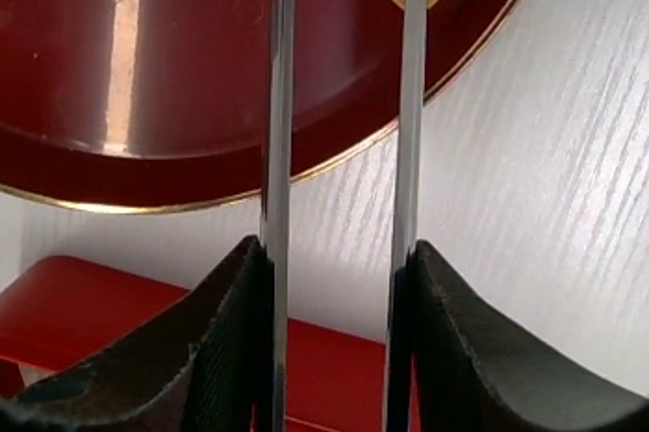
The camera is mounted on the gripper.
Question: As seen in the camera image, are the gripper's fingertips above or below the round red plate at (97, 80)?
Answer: Below

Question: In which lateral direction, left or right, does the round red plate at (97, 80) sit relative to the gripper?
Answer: Left

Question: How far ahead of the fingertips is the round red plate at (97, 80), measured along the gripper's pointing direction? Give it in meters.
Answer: 0.100 m

